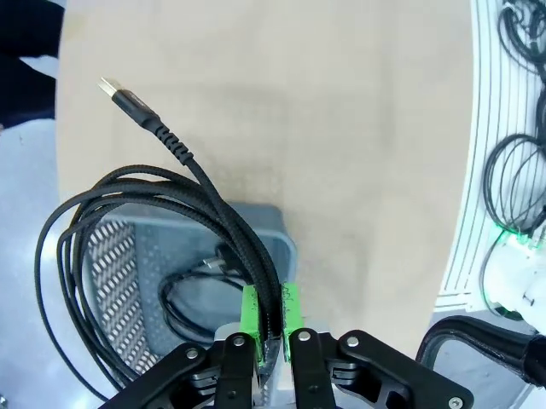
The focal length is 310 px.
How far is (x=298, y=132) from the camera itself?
0.365 metres

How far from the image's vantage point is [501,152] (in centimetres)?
51.2

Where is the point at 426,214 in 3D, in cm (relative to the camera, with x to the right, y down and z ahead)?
(21.0, -0.9, 40.3)

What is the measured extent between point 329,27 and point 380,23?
0.069 m

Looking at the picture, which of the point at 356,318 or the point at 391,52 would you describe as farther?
the point at 356,318

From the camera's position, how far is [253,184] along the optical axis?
38.5 centimetres

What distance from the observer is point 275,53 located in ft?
1.098

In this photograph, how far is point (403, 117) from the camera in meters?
0.361

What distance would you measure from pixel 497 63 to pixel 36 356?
2.755 m

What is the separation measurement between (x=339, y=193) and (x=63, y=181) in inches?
15.58

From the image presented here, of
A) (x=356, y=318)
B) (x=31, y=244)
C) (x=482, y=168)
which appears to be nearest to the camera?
(x=356, y=318)

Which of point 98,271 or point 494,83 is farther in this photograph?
point 494,83

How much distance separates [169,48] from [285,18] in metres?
0.149

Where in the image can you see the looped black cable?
(229,220)

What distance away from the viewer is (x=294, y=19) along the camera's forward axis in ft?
1.052

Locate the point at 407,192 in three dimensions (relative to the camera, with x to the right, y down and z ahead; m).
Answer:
(0.174, -0.038, 0.392)

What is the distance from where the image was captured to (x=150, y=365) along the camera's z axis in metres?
0.438

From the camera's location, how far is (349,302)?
1.456ft
